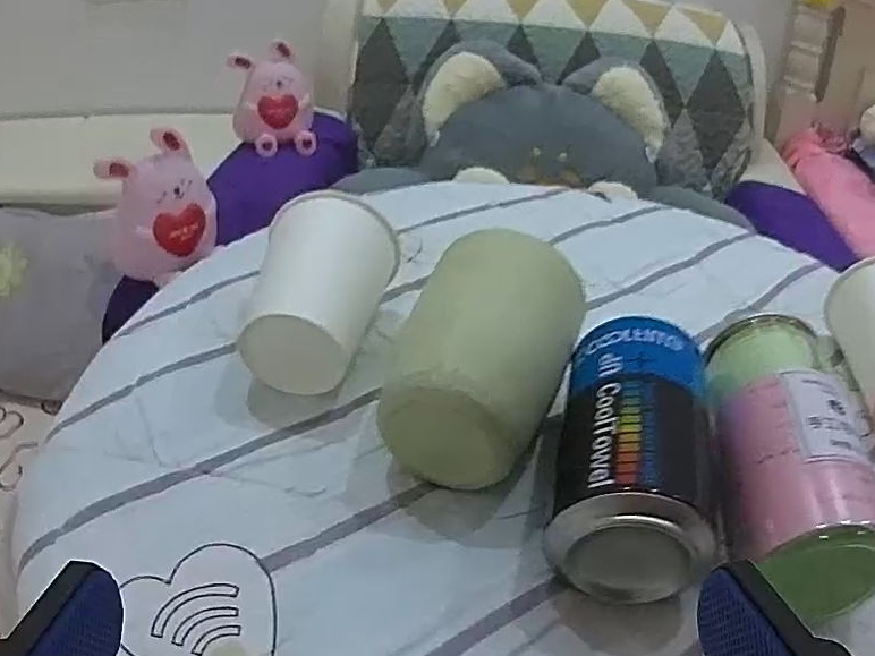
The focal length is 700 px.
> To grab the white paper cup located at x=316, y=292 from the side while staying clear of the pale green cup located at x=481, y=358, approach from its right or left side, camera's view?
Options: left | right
left
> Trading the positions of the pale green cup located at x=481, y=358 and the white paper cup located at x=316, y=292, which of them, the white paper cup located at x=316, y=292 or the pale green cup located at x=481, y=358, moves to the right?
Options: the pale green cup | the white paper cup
the white paper cup
